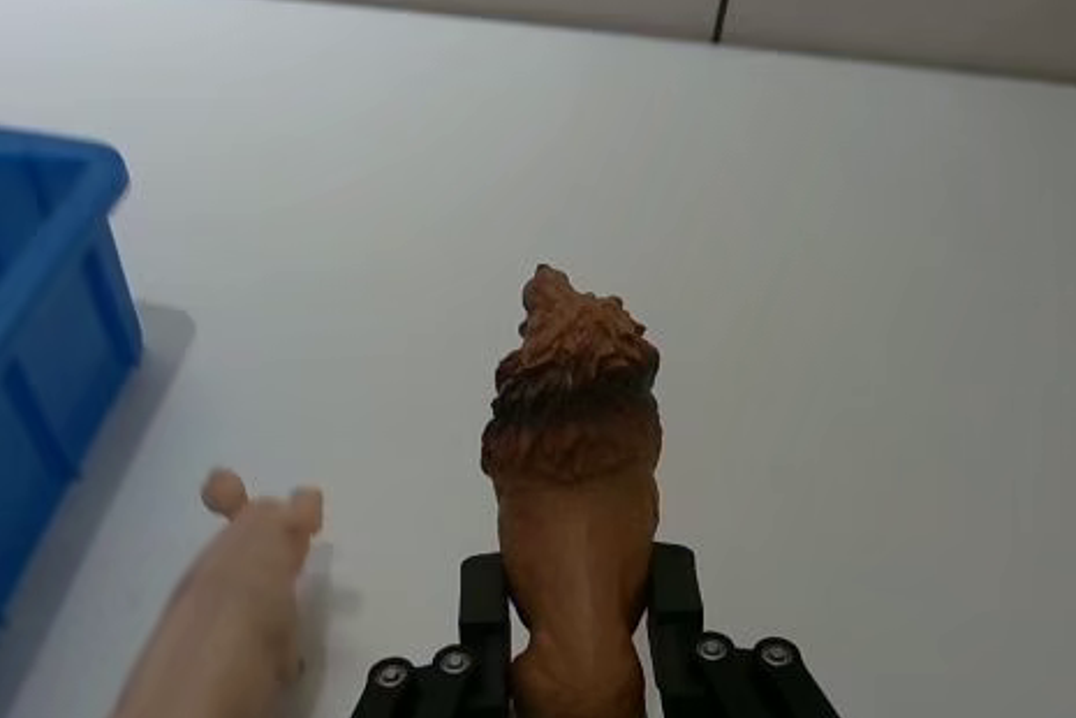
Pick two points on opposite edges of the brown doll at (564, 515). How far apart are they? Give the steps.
Real size ≈ 2.8 cm
Edge pixels: (498, 513), (657, 518)
Size in the image = √((657 − 498)² + (518 − 513)²) = 159 px
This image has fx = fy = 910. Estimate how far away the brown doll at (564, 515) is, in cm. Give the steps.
Depth = focal length × real size / size in the image = 910 × 2.8 / 159 = 16.0 cm
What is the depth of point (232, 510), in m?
0.228
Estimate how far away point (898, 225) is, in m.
0.394
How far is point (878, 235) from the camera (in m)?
0.389
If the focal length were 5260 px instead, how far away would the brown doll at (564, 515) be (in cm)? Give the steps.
Depth = focal length × real size / size in the image = 5260 × 2.8 / 159 = 92.6 cm
